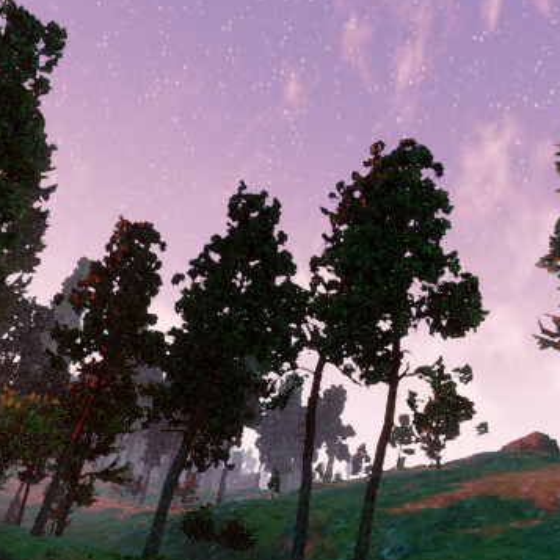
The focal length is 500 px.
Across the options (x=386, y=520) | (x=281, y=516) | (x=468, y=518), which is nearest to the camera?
(x=468, y=518)

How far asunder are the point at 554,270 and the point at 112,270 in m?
66.1

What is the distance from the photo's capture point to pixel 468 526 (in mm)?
41278

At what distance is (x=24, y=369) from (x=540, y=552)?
7012cm

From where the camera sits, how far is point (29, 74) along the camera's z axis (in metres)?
51.5

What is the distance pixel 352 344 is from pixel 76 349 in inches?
924

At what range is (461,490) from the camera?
1942 inches

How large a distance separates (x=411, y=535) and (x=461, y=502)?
853cm

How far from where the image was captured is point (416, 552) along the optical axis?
37.7 metres

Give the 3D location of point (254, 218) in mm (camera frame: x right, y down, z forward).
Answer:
(-2171, -5023, 42864)

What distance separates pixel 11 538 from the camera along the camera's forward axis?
37275 millimetres

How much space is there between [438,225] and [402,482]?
37.5 meters

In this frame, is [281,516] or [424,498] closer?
[424,498]

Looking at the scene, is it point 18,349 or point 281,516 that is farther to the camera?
point 18,349

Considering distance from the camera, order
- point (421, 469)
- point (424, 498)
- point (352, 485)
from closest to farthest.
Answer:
point (424, 498), point (352, 485), point (421, 469)

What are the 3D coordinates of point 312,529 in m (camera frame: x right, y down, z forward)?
(2.99, 23.05, 44.92)

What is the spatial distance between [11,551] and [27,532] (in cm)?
773

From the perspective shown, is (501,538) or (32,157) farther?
(32,157)

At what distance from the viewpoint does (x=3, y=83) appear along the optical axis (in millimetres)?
40956

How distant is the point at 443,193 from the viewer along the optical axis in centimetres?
3787

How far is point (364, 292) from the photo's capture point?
34518 millimetres

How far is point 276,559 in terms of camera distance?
43.2m

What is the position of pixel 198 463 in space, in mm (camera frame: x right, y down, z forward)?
(-7199, 16249, 43098)
